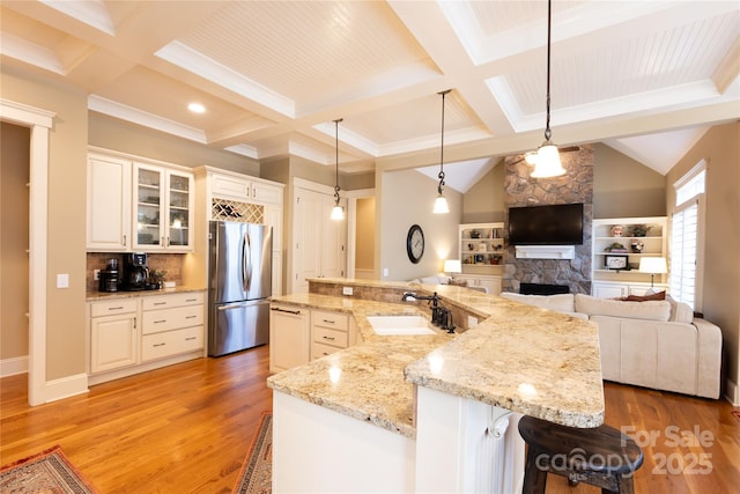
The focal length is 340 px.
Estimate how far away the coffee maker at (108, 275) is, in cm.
358.4
